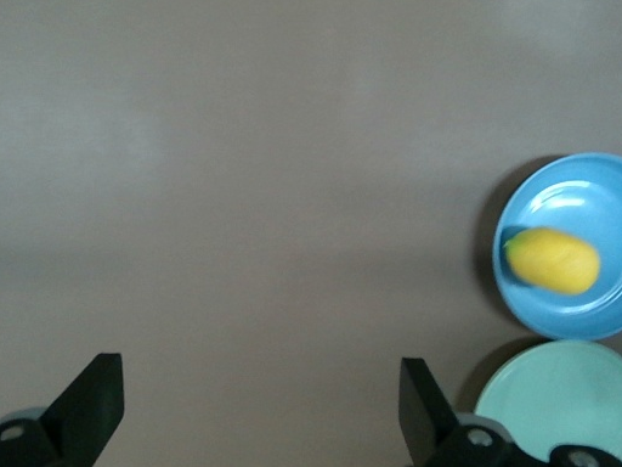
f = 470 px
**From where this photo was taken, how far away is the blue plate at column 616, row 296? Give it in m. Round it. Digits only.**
0.51

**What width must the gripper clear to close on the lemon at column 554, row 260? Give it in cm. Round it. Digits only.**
6

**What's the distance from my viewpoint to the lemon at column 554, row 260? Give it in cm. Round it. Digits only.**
45

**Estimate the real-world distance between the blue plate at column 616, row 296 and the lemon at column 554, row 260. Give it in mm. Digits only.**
126

